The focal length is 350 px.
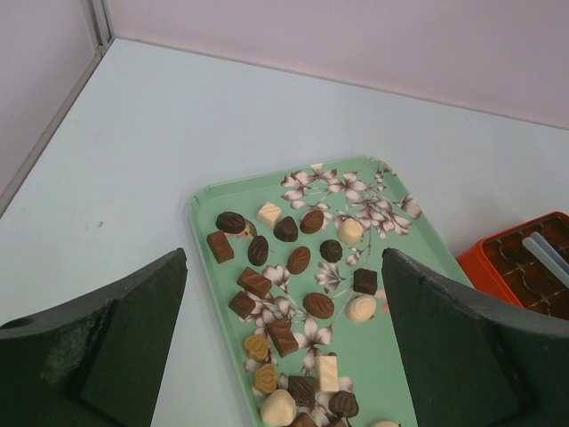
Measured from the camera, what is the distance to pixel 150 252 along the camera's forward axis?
0.394 metres

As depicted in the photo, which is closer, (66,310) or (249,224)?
(66,310)

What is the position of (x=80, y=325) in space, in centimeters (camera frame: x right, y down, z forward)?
(-4.5, 2.4, 7.5)

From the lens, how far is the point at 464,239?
1.632ft

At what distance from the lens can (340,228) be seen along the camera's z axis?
45.0 centimetres

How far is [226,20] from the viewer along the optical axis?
60.0 cm

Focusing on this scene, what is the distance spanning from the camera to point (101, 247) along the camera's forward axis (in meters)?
0.386

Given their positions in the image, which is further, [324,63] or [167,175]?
[324,63]

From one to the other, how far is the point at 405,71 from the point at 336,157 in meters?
0.267

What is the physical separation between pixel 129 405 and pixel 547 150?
813 millimetres

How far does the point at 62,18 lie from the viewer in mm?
514

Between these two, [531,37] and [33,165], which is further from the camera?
[531,37]

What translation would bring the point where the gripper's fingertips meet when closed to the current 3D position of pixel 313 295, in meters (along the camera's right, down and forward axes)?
(0.031, 0.071, 0.238)

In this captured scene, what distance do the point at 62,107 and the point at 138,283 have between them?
560 mm

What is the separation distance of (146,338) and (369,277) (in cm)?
33.6

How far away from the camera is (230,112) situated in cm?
55.4

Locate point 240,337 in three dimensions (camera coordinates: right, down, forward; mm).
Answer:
(-49, 125, 358)

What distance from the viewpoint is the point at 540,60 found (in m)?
0.626

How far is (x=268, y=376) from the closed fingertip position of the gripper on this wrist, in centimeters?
22.7

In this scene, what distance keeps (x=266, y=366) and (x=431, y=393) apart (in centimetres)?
26.1

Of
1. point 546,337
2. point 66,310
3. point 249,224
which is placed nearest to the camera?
point 546,337

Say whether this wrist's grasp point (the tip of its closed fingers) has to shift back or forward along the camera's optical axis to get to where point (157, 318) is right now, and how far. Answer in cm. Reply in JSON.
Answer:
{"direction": "back", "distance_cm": 3.2}

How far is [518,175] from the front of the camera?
607mm

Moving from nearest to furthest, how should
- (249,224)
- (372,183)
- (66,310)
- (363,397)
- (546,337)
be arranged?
(546,337)
(66,310)
(363,397)
(249,224)
(372,183)

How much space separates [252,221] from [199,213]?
66 millimetres

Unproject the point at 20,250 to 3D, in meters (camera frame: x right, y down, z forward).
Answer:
(-0.286, 0.037, 0.367)

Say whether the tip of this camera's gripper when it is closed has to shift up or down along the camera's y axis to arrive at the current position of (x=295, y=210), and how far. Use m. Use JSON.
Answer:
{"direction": "up", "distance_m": 0.025}
